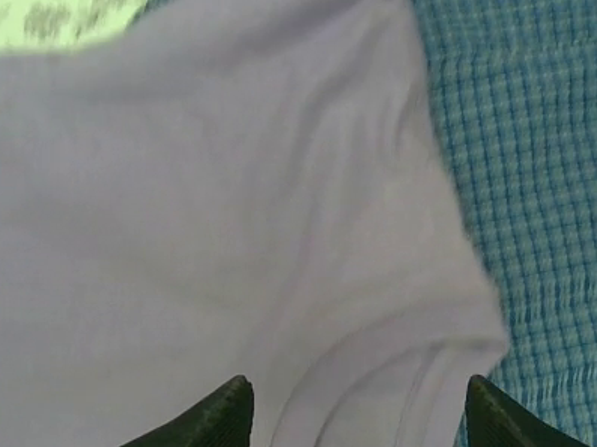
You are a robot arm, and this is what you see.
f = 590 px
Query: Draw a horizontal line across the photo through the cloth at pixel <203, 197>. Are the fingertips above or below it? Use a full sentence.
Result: In the photo, the fingertips are below the cloth at pixel <203, 197>.
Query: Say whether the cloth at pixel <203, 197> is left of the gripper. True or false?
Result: True.
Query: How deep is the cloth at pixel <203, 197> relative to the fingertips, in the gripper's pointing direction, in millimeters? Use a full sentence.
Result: The cloth at pixel <203, 197> lies ahead of the gripper tips, along the gripper axis, by 143 millimeters.
